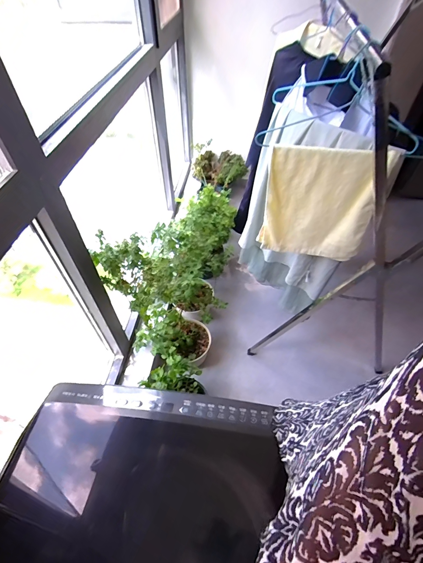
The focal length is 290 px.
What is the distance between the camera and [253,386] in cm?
147.6

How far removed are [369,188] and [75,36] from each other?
1.817 meters

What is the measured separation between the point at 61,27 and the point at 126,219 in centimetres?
106.7

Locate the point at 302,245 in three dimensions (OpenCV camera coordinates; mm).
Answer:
(296, -117, 955)

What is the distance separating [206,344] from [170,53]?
5.379ft

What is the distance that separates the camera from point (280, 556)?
0.824 ft

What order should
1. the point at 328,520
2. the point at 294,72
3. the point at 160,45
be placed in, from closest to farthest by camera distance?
the point at 328,520
the point at 294,72
the point at 160,45

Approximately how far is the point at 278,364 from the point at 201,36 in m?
1.911

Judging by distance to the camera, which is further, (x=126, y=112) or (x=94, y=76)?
(x=94, y=76)

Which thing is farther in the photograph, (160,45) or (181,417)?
(160,45)

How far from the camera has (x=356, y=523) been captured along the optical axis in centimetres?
19.8

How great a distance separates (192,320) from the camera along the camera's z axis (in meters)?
1.467

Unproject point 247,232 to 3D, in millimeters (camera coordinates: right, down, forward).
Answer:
(141, -193, 1149)

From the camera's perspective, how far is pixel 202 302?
1489 millimetres

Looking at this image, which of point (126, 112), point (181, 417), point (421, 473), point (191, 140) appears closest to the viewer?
point (421, 473)

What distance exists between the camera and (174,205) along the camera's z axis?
188.3 cm

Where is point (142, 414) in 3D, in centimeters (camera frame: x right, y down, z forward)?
(-12.1, 23.2, 51.2)

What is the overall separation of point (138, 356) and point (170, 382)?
0.755ft

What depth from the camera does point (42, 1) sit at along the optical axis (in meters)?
1.508

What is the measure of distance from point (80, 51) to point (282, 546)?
7.344ft

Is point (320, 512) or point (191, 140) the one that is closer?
point (320, 512)

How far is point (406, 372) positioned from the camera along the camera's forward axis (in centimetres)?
17.5

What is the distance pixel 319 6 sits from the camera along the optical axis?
1302 mm
